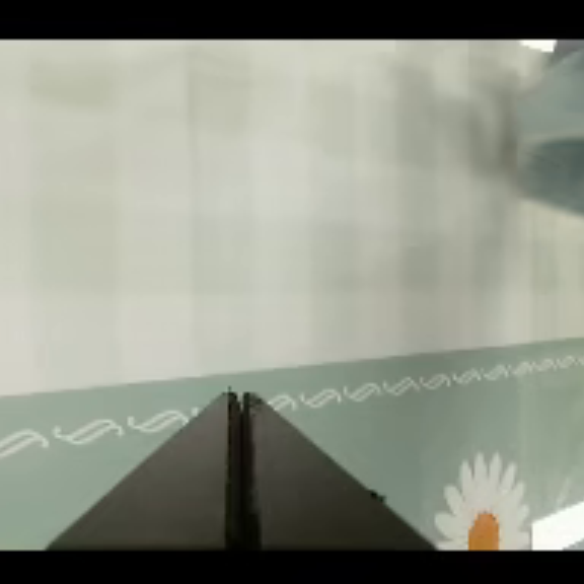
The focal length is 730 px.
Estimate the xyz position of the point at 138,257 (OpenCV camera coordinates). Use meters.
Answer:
(-0.067, -0.015, 0.316)

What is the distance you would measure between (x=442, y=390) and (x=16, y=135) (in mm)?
301

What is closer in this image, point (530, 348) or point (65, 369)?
point (65, 369)

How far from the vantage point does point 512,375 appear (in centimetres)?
52.4

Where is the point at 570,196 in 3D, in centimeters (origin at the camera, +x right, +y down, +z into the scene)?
(21.3, -7.3, 57.4)

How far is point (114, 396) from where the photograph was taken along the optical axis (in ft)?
0.999

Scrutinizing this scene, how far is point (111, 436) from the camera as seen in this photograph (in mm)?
303

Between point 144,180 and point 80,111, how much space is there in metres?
0.040

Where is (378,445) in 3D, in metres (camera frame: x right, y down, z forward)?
(0.050, 0.088, 0.421)

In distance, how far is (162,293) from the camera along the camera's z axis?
12.75 inches

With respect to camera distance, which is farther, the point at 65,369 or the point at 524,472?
the point at 524,472

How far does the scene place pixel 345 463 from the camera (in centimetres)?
40.2

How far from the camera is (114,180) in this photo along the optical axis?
0.309 meters

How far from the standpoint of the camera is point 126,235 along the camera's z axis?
12.28 inches

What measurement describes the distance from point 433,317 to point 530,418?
13.7cm

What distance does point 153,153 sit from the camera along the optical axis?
0.324 metres

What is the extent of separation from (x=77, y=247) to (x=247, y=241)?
9.2 cm

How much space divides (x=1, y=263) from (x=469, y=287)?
0.315m

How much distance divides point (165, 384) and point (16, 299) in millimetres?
78

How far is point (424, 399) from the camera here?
1.486 ft
